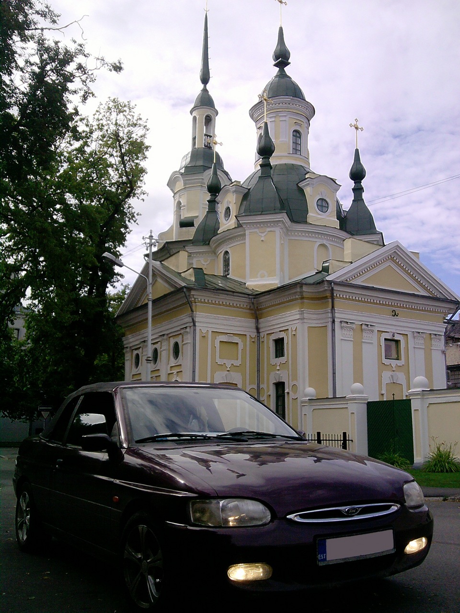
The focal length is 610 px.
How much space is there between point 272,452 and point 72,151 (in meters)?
26.6

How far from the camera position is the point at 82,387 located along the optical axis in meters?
6.33

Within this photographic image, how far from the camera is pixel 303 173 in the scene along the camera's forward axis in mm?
36156

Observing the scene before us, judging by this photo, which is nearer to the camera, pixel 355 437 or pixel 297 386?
pixel 355 437

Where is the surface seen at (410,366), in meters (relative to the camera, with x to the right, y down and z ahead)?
(8.57, 2.86, 29.08)

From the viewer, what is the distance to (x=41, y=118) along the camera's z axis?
1678cm

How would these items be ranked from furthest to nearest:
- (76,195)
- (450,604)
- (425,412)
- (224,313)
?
1. (224,313)
2. (76,195)
3. (425,412)
4. (450,604)

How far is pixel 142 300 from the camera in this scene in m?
33.9

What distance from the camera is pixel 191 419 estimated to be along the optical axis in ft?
16.5

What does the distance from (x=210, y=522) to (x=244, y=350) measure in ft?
85.2

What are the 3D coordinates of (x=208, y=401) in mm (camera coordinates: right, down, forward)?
(-190, 831, 5344)

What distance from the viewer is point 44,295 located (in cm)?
2241

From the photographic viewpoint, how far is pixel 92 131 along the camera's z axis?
30.7 meters

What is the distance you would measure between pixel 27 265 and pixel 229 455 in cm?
2081

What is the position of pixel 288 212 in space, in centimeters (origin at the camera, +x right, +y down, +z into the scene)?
(320, -510, 3334)

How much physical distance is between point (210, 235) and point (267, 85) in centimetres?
1074

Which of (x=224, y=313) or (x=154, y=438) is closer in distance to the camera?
(x=154, y=438)

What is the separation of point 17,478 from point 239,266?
1030 inches

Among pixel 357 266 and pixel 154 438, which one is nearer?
pixel 154 438

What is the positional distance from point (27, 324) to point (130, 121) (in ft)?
39.2

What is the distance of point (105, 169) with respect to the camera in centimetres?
2939

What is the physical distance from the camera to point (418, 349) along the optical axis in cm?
2955

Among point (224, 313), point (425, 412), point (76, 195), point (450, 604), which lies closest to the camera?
point (450, 604)
